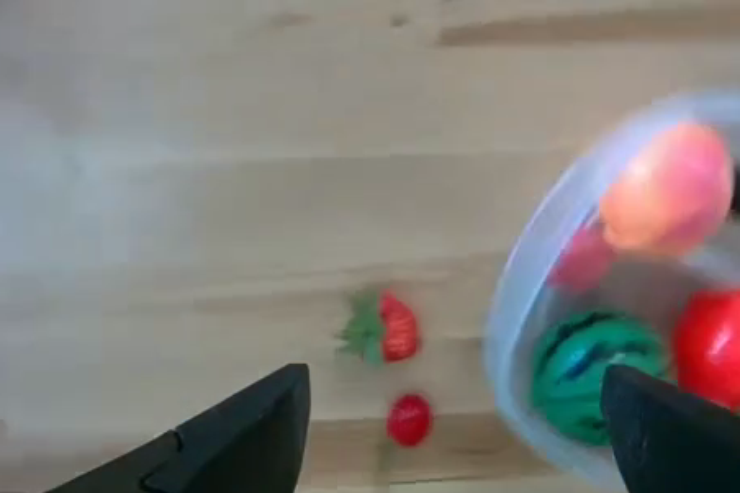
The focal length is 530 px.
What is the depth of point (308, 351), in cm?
26.5
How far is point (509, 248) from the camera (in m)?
0.25
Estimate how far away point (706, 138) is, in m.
0.20
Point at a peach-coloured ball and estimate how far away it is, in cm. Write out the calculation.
Location: (668, 197)
Opposite edges: (633, 158), (710, 234)
Apparent size = √((710 − 633)² + (234 − 158)²) = 108 px
Physical size ≈ 4.3 cm
Distance from the camera = focal length × physical size ÷ apparent size = 530 × 4.3 ÷ 108 = 21.1 cm
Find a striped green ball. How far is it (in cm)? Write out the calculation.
Location: (600, 338)
Opposite edges: (548, 420), (636, 320)
Apparent size = √((636 − 548)² + (420 − 320)²) = 133 px
Physical size ≈ 6.0 cm
Distance from the camera = focal length × physical size ÷ apparent size = 530 × 6.0 ÷ 133 = 23.9 cm
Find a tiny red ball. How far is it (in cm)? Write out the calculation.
Location: (410, 418)
Opposite edges: (409, 393), (409, 446)
Apparent size = 446 − 393 = 53 px
Physical size ≈ 2.6 cm
Distance from the camera = focal length × physical size ÷ apparent size = 530 × 2.6 ÷ 53 = 26.0 cm
